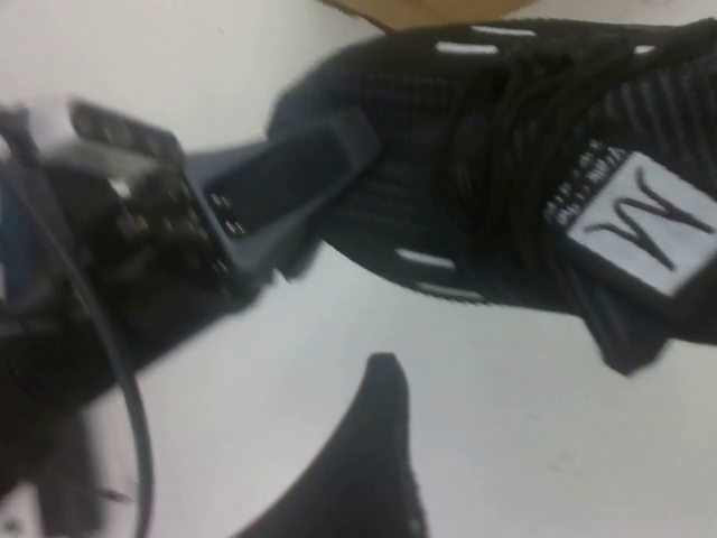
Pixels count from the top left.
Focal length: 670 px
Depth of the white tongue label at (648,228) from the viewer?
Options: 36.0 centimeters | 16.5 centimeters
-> 16.5 centimeters
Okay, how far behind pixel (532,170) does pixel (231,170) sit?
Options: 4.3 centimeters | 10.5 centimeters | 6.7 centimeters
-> 6.7 centimeters
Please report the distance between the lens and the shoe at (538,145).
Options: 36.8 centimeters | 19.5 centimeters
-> 19.5 centimeters
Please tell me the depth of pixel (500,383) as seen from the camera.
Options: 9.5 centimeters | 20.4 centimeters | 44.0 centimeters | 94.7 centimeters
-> 44.0 centimeters
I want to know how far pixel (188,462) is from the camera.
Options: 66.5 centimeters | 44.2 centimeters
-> 66.5 centimeters
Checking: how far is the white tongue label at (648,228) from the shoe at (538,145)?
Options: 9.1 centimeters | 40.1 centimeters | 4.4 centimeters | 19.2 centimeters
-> 4.4 centimeters
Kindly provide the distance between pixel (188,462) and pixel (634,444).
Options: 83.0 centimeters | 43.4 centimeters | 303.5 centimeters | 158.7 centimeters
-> 43.4 centimeters
